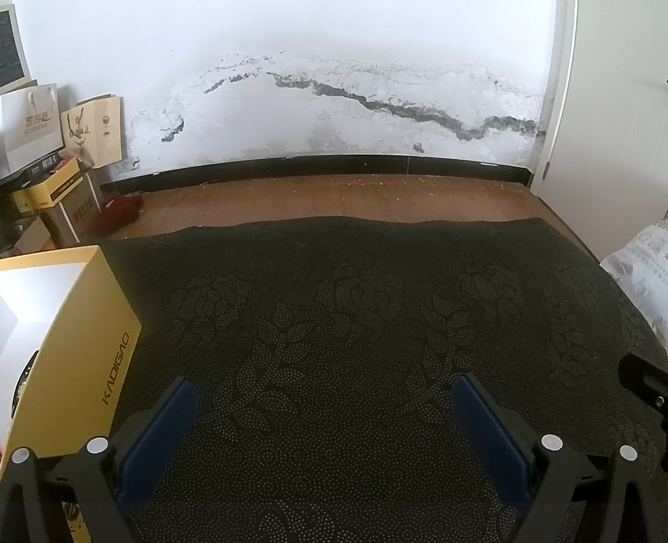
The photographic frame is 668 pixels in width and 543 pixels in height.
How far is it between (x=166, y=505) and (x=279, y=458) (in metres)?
0.10

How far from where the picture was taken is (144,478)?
61 millimetres

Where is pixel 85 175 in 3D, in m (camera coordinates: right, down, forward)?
(-1.102, -0.451, 1.049)

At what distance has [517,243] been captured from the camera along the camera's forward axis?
0.42 m

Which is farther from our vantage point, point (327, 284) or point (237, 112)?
point (237, 112)

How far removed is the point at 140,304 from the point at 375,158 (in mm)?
1416

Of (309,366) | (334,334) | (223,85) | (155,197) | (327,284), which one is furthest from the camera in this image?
(155,197)

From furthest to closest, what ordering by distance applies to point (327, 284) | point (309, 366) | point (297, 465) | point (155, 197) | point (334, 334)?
point (155, 197) → point (327, 284) → point (334, 334) → point (309, 366) → point (297, 465)

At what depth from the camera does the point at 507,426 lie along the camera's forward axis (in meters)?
0.07

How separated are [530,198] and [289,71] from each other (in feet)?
4.69

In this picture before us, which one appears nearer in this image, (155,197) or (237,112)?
(237,112)

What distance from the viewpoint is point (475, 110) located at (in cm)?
137.7

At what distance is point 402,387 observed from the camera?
250mm

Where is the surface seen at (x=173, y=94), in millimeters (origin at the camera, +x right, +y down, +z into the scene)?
(-730, -836, 1164)

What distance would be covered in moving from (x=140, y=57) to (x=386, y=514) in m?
1.69

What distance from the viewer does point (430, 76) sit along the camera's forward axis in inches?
49.62

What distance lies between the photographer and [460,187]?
5.026ft

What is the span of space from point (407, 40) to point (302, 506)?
5.239 ft

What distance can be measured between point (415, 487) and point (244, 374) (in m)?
0.17

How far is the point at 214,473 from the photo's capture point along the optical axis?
18.7 cm

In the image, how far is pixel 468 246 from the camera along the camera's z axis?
402mm

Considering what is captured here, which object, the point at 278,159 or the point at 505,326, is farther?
the point at 278,159

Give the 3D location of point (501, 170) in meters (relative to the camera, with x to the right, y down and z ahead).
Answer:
(0.976, -0.593, 1.594)
